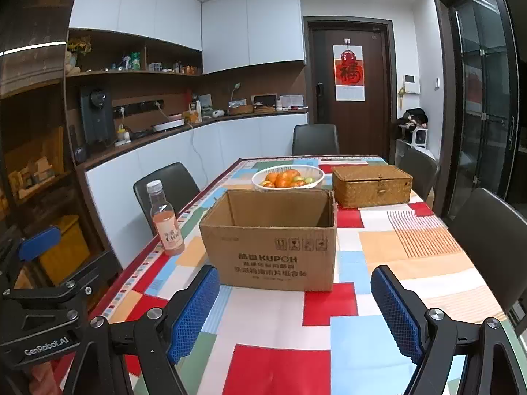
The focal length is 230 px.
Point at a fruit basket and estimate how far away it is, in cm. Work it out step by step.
Position in the image: (307, 170)
Opposite edges: (251, 179), (324, 175)
Apparent size = √((324 − 251)² + (179 − 175)²) = 73 px
True size ≈ 26.4 cm
Distance from the camera = focal length × true size ÷ apparent size = 230 × 26.4 ÷ 73 = 83.2 cm
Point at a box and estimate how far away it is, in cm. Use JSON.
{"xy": [264, 240], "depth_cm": 35.6}
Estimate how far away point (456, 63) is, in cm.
126.8
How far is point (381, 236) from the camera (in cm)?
55.5
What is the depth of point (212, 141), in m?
1.98
